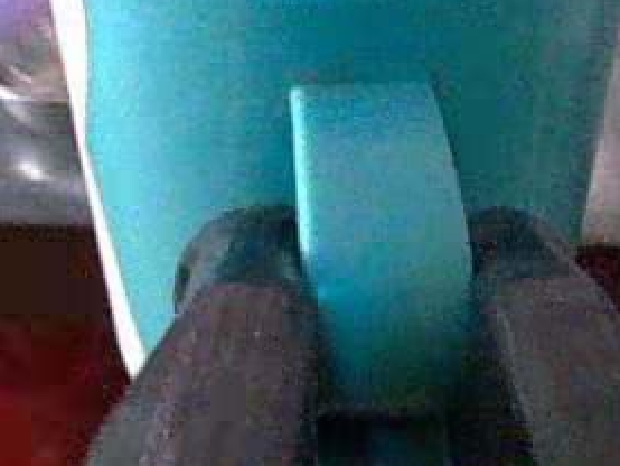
1. From where this photo was taken, how far away is the point at (155,88)? Reply in plain English.
Maybe 4.0 inches.
2. Find the distance between the point at (350,119) and the camera. Reply in plain English.
Close to 3.4 inches.
3. Can you estimate how far the handle at (381,240) is from the point at (70,14)? Reply in plain English.
Close to 2.2 inches.
